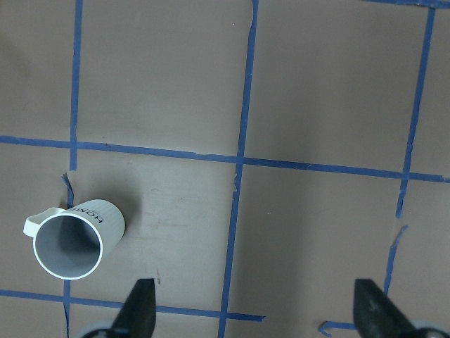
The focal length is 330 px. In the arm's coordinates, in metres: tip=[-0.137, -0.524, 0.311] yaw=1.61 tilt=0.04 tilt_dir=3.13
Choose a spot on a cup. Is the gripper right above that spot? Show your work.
Cup: at (70, 243)
Spot straight below the gripper: (236, 193)
Gap right in the image ≈ -0.234 m
Gap up in the image ≈ -0.063 m
Image right, in the arm's axes = (cos(yaw), sin(yaw)) = (cos(1.61), sin(1.61)) = (-0.039, 0.999)
Image up, in the arm's axes = (-sin(yaw), cos(yaw)) = (-0.999, -0.039)
Move = gap right × image right + gap up × image up = -0.234 × (-0.039, 0.999) + (-0.063) × (-0.999, -0.039) = (0.072, -0.231) m
Target = tip + move = (-0.137, -0.524) + (0.072, -0.231) = (-0.065, -0.755) m
Length of the move = √(0.072² + (-0.231)²) = 0.242 m
Lined up (within 0.02 m)? 0.242 ≥ 0.02, so no
